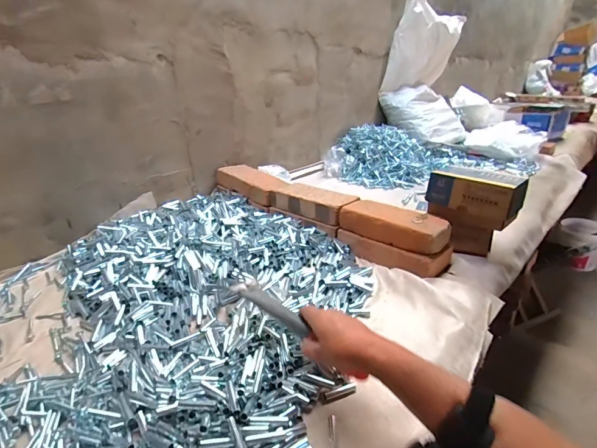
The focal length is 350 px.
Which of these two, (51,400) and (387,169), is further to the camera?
(387,169)

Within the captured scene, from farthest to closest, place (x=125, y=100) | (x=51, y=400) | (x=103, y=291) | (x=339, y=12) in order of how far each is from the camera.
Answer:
(x=339, y=12), (x=125, y=100), (x=103, y=291), (x=51, y=400)

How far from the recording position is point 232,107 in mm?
1087

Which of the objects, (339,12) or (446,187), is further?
(339,12)

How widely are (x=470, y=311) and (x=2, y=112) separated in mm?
978

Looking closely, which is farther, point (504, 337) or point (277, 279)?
point (504, 337)

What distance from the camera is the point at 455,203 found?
2.549 ft

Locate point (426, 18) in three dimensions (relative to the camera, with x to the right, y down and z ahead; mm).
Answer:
(566, -910, 1534)

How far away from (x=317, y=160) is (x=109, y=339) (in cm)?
111.1

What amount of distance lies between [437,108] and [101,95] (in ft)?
5.022

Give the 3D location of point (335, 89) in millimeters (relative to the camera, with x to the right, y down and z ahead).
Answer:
(156, -567, 1457)

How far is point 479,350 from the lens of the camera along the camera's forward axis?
542 mm

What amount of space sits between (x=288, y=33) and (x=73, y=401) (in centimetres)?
117.9

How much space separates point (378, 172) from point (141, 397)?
3.808 feet

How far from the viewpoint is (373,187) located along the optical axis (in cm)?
133.2

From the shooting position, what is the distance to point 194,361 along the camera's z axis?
0.489 metres

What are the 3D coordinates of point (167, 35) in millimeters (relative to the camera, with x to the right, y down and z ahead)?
(-335, -483, 887)

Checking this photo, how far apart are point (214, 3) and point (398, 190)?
851mm

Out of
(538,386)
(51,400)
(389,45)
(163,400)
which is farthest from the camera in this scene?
(389,45)

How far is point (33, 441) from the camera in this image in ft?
1.338

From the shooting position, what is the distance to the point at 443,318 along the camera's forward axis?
592 millimetres

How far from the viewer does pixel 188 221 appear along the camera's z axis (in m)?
0.921

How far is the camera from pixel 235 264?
714 millimetres
